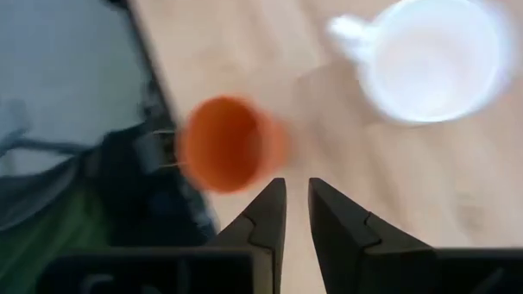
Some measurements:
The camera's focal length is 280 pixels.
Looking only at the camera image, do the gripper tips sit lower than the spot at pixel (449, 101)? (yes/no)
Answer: Yes.
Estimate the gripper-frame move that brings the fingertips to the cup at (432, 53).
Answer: Measured from the fingertips in the gripper's own frame, the cup at (432, 53) lies 0.093 m to the right, 0.046 m up and 0.096 m forward.
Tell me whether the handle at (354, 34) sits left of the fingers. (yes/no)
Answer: no
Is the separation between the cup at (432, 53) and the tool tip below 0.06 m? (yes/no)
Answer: no
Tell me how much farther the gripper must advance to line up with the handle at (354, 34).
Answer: Roughly 0.122 m.
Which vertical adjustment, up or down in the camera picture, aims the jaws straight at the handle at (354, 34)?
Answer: It has to go up to point at the handle at (354, 34).
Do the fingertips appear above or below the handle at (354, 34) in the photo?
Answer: In the photo, the fingertips are below the handle at (354, 34).
